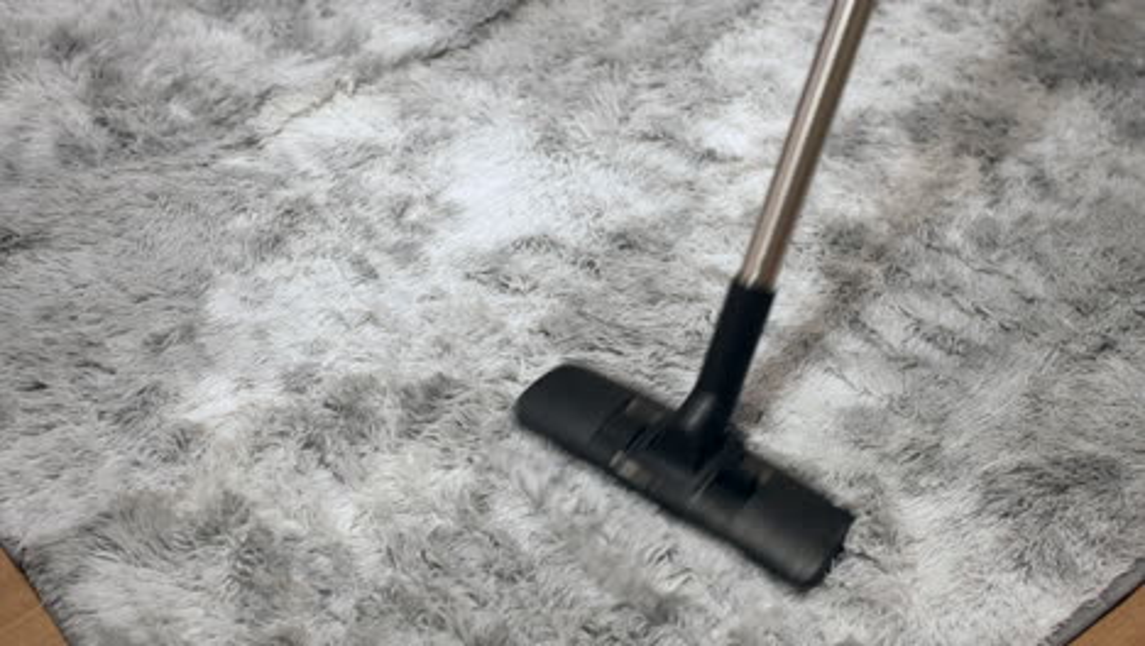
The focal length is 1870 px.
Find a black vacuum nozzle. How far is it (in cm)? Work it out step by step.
Position in the image: (683, 480)
Edges: (529, 387), (835, 554)
Size in the image = √((835 − 529)² + (554 − 387)²) = 349 px
True size ≈ 26.5 cm
Distance = focal length × true size / size in the image = 1870 × 26.5 / 349 = 142.0 cm
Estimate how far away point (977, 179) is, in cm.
176.8
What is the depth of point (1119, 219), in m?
1.731
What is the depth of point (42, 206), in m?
1.682
